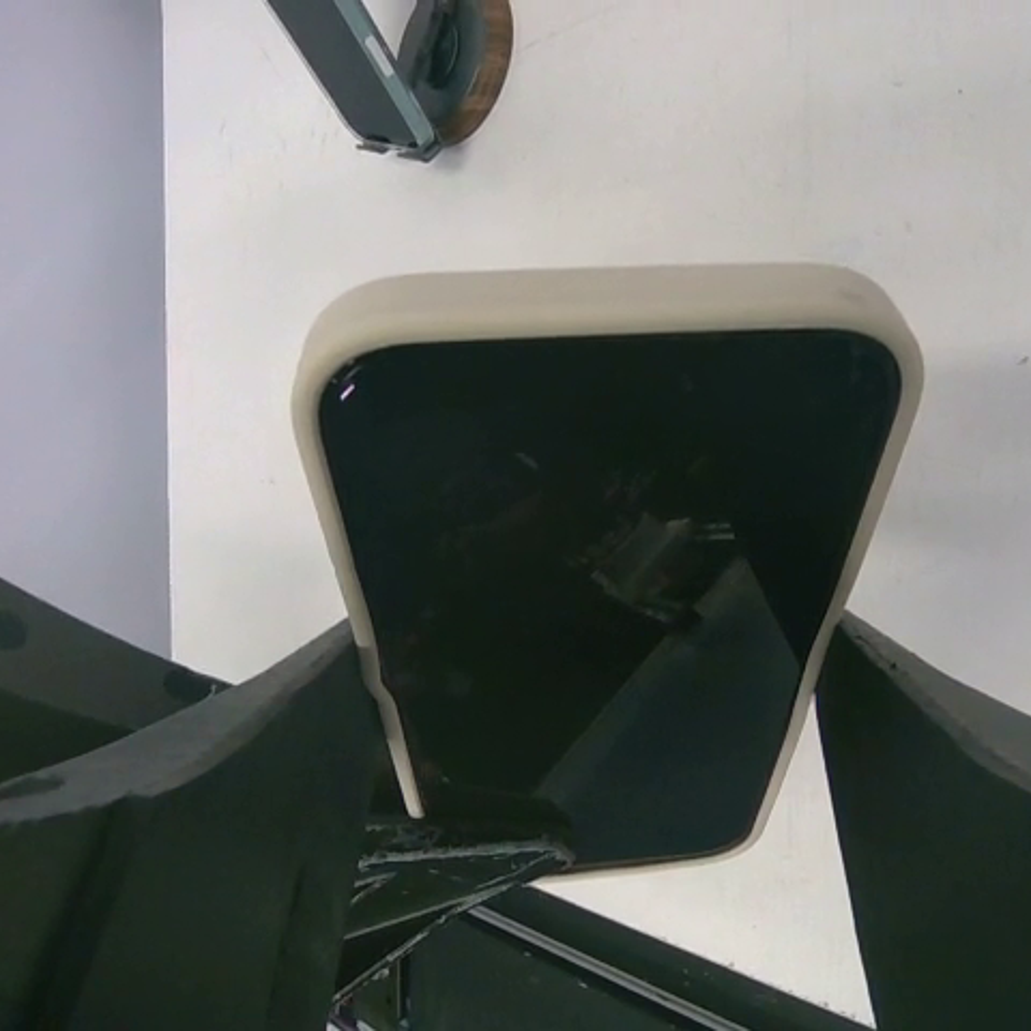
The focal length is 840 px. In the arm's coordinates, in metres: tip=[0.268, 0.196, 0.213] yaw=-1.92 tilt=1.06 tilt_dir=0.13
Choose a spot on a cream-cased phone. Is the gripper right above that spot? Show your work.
Cream-cased phone: pixel (611, 581)
Spot straight below the gripper: (604, 625)
Gap right in the image ≈ 0.019 m
Gap up in the image ≈ 0.010 m
Image right, in the arm's axes = (cos(yaw), sin(yaw)) = (cos(-1.92), sin(-1.92)) = (-0.342, -0.940)
Image up, in the arm's axes = (-sin(yaw), cos(yaw)) = (0.940, -0.342)
Move = gap right · image right + gap up · image up = 0.019 · (-0.342, -0.940) + 0.010 · (0.940, -0.342) = (0.003, -0.021) m
Goal = tip + move = (0.268, 0.196) + (0.003, -0.021) = (0.271, 0.175) m
Distance to move = √(0.003² + (-0.021)²) = 0.021 m
Lined up (within 0.02 m)? 0.021 ≥ 0.02, so no
